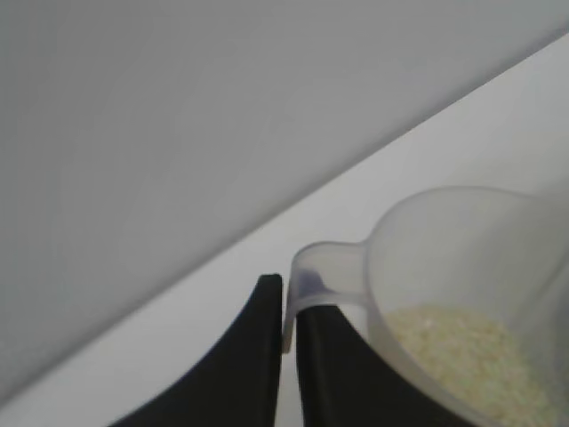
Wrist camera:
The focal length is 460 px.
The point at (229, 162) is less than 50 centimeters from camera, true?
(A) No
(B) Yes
B
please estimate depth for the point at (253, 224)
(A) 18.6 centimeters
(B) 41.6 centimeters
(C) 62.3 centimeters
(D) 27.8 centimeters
B
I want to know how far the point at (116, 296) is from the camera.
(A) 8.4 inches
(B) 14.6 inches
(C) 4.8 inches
B
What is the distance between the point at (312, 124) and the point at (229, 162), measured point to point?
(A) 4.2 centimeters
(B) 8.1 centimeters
B
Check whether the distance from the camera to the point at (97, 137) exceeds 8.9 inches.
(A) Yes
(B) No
A
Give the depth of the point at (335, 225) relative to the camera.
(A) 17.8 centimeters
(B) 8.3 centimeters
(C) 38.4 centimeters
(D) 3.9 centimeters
C
